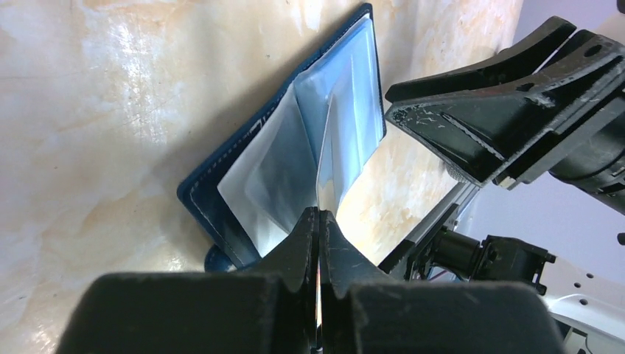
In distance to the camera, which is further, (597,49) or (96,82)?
(597,49)

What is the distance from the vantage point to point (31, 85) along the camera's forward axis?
0.284ft

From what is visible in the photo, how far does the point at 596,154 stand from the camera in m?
0.196

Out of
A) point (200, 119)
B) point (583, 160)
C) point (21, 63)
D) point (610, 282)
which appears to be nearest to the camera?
point (21, 63)

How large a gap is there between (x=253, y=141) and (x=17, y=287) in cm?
9.4

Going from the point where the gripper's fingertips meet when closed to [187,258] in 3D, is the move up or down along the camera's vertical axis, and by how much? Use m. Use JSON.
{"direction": "down", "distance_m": 0.018}

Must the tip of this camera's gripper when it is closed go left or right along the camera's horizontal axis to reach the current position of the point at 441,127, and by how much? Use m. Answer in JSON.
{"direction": "right", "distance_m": 0.082}

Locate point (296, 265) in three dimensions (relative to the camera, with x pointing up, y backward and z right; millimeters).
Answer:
(-23, -81, -5)

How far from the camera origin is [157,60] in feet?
0.361

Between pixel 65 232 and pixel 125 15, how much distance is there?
0.073 meters

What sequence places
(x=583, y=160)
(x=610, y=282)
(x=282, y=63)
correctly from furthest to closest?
(x=610, y=282) → (x=583, y=160) → (x=282, y=63)

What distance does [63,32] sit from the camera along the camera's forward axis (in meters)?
0.088

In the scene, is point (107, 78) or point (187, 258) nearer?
point (107, 78)

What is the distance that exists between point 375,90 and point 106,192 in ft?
0.540

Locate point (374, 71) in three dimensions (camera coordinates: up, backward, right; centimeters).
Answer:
(6.8, -20.4, 3.6)

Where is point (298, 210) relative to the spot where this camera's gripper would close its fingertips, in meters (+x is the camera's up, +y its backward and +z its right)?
(0.001, -0.025, -0.010)

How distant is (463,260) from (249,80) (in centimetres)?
44.4

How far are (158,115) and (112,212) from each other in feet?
0.126

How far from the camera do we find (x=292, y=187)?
16.8cm

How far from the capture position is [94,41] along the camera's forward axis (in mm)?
95

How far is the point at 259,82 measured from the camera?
0.148m

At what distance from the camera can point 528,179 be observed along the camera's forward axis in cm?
20.5

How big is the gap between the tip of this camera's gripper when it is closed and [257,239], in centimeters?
3.3

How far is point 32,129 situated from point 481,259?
503 millimetres

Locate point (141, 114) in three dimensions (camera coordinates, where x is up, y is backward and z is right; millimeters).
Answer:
(22, -111, -62)

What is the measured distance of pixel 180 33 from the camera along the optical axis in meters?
0.113

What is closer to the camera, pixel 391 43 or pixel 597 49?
pixel 597 49
